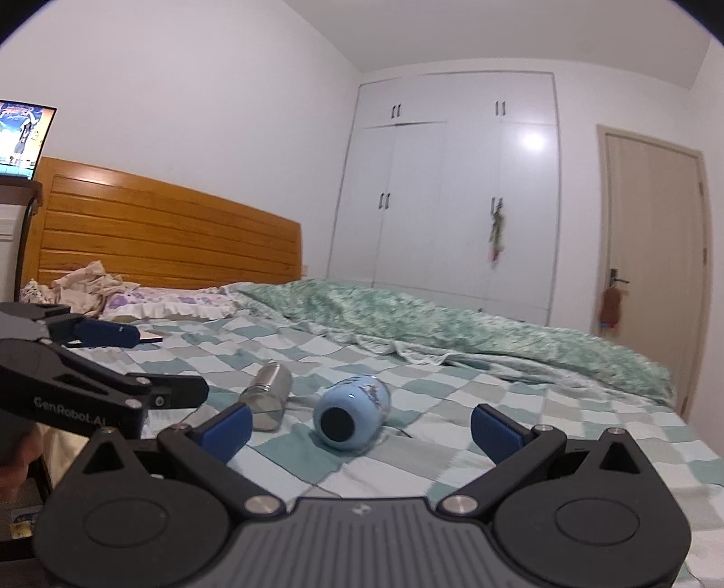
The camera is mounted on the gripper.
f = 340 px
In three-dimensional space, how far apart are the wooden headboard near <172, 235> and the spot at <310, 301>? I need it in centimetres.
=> 80.1 cm
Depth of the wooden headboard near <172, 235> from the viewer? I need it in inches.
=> 56.5 in
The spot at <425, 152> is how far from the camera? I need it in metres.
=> 2.300 m
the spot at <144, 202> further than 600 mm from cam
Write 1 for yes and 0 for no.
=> 1
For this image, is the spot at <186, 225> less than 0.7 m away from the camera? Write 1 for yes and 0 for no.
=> 0
